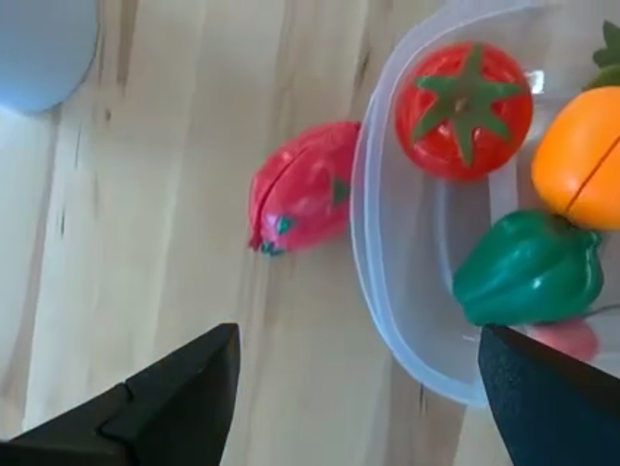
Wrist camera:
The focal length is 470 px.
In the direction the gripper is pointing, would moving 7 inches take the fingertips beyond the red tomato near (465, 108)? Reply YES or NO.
YES

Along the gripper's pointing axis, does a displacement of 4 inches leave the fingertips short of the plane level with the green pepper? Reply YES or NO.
NO

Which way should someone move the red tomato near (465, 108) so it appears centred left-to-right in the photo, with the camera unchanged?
Left

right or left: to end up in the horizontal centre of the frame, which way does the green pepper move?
Left

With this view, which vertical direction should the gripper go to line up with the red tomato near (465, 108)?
Up

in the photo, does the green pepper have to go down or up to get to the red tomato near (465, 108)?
Up

